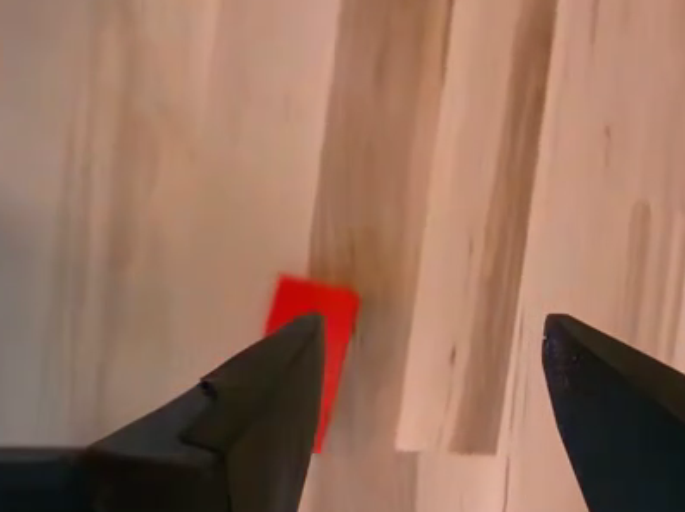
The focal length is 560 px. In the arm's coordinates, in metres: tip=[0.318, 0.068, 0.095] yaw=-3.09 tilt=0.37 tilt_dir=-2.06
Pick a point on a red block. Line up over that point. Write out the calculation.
Red block: pixel (304, 297)
Spot straight below the gripper: (365, 286)
Gap right in the image ≈ -0.023 m
Gap up in the image ≈ -0.002 m
Image right, in the arm's axes = (cos(yaw), sin(yaw)) = (cos(-3.09), sin(-3.09)) = (-0.999, -0.052)
Image up, in the arm's axes = (-sin(yaw), cos(yaw)) = (0.052, -0.999)
Move = gap right × image right + gap up × image up = -0.023 × (-0.999, -0.052) + (-0.002) × (0.052, -0.999) = (0.023, 0.003) m
New position = tip + move = (0.318, 0.068) + (0.023, 0.003) = (0.341, 0.071) m
Distance to move = √(0.023² + 0.003²) = 0.023 m
Already lined up (within 0.02 m)? 0.023 ≥ 0.02, so no
